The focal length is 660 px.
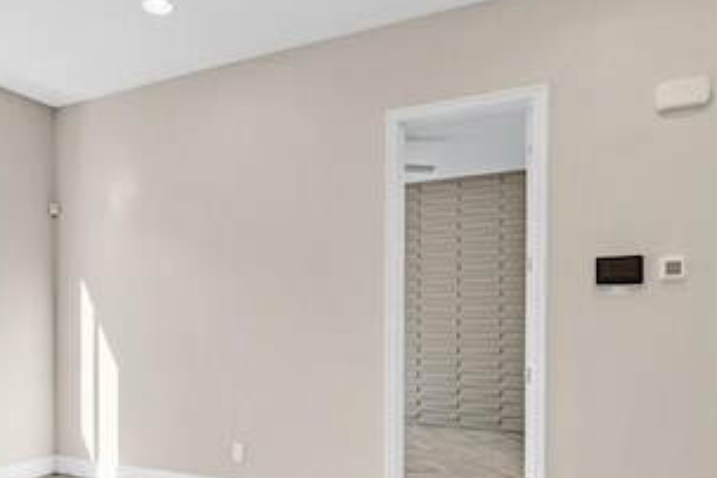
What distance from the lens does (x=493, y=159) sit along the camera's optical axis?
6.63 meters

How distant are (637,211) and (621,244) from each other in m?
0.16

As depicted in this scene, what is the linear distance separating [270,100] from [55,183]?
194 cm

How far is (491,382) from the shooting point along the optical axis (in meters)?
6.76

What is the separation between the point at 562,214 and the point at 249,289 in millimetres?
1868

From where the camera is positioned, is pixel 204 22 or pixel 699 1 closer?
pixel 699 1

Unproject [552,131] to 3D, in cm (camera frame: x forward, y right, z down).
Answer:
(334, 92, -50)

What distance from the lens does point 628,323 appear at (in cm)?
307

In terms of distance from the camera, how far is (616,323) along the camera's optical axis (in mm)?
3095

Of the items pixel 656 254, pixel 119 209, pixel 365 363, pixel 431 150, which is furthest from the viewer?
pixel 431 150

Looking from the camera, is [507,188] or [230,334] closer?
[230,334]

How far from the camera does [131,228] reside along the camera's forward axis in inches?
178

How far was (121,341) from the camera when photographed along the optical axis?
445cm

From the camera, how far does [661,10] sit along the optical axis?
10.5ft

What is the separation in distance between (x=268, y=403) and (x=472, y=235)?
151 inches

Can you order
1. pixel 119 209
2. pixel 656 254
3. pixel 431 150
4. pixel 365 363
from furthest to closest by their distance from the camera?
pixel 431 150
pixel 119 209
pixel 365 363
pixel 656 254

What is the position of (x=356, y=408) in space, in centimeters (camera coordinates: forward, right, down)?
(362, -2, 96)

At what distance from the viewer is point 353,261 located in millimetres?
3740

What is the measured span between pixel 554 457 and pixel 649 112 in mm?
1648

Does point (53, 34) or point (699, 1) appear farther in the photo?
point (53, 34)

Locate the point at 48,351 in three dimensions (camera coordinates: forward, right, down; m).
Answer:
(4.68, -2.32, 0.84)

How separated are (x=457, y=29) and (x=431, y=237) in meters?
3.87

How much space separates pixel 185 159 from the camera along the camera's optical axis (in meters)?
4.36
